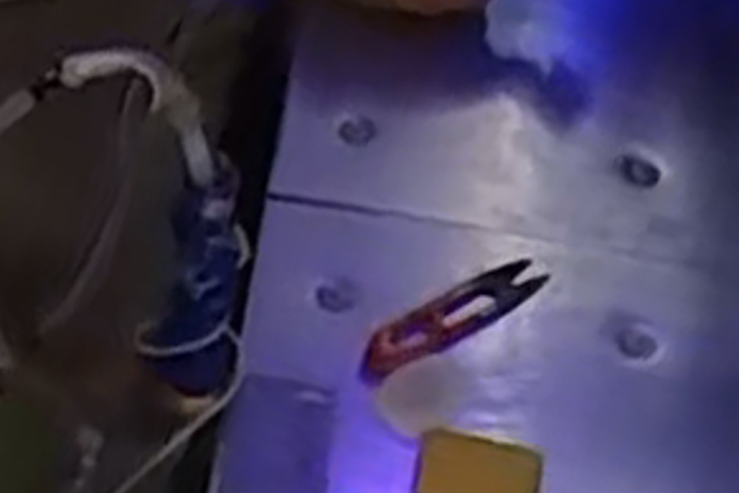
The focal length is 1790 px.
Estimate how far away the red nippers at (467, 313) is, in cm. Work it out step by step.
Edge pixels: (360, 374), (547, 273)
Actual span ~ 9.4 cm
Span in pixels = sqrt((547 - 360)**2 + (374 - 273)**2) = 213 px
Depth = focal length * actual span / span in pixels = 1790 * 9.4 / 213 = 79.0 cm
